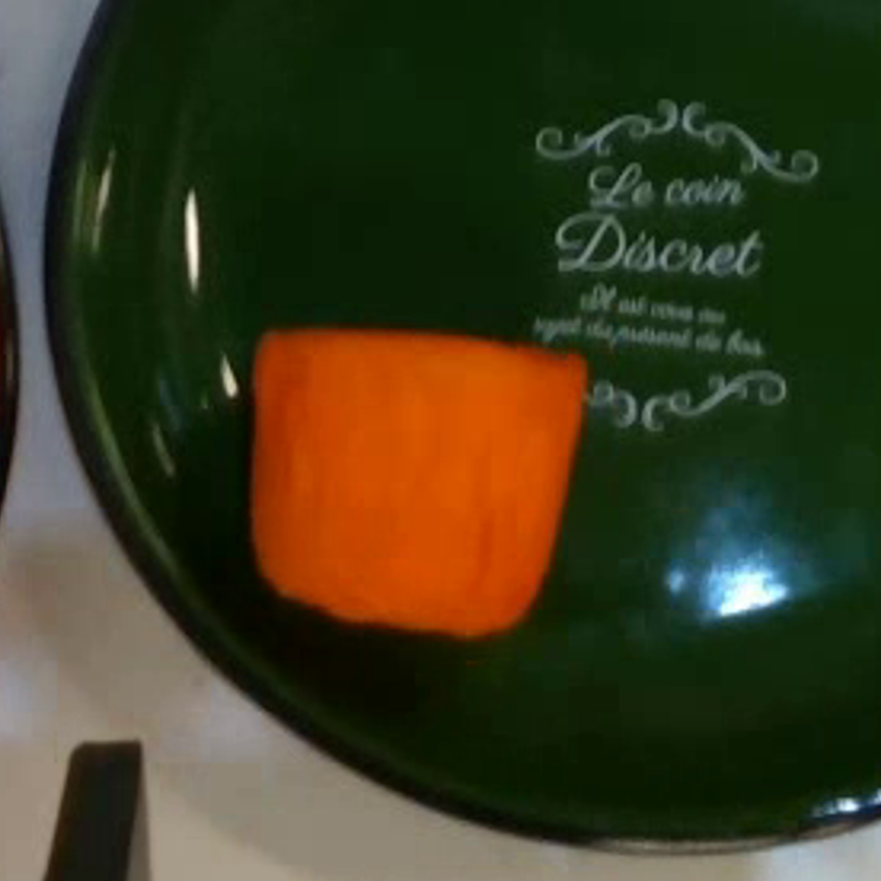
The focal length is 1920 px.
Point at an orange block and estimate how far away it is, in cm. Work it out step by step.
Position in the image: (413, 454)
Edge pixels: (252, 459), (562, 499)
Size in the image = √((562 − 252)² + (499 − 459)²) = 313 px
Physical size ≈ 5.5 cm
Depth = focal length × physical size ÷ size in the image = 1920 × 5.5 ÷ 313 = 33.7 cm
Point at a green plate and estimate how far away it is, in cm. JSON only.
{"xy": [754, 49], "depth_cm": 38.3}
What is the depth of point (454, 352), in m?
0.326
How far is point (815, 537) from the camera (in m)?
0.370
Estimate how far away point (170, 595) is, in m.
0.356
